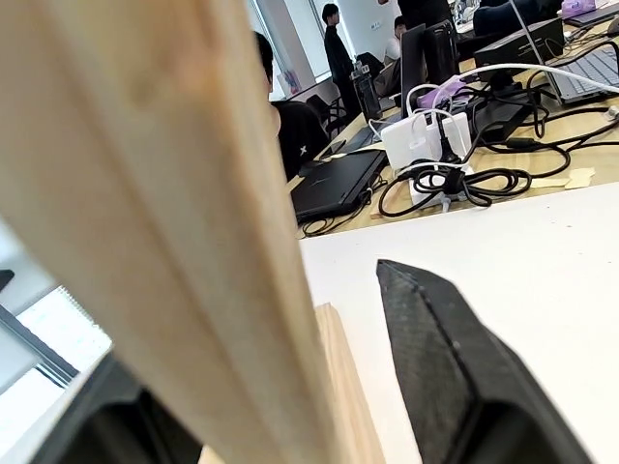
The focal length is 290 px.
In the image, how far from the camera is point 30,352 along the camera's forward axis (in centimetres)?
112.2

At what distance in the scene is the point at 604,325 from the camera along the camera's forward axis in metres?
0.199

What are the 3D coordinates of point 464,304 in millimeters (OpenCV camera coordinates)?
(35, 12, 66)

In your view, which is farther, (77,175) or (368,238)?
(368,238)

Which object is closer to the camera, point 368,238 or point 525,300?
point 525,300

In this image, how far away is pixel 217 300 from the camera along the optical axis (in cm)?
5.1

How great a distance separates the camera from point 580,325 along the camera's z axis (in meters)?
0.206

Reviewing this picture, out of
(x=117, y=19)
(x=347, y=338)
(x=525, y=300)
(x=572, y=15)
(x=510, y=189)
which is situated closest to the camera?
(x=117, y=19)

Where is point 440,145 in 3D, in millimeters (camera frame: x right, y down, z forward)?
(208, -164, 467)

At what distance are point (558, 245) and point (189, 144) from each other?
13.26 inches

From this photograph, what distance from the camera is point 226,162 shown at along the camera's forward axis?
4.7 cm

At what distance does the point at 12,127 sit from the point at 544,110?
28.46 inches

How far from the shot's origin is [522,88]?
67.2 centimetres

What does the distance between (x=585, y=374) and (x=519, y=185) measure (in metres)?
0.285

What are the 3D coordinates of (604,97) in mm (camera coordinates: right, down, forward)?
(498, -256, 484)

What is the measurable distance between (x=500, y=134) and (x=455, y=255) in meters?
0.340

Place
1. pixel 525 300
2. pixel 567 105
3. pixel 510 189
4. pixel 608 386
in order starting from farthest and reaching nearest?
pixel 567 105, pixel 510 189, pixel 525 300, pixel 608 386

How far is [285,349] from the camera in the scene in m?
0.058

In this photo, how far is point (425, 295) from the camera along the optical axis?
6.8 cm

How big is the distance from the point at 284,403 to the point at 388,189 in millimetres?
488

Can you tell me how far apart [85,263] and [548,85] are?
2.720 ft

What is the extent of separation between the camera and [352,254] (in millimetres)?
420

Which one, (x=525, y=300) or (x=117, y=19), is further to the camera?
(x=525, y=300)
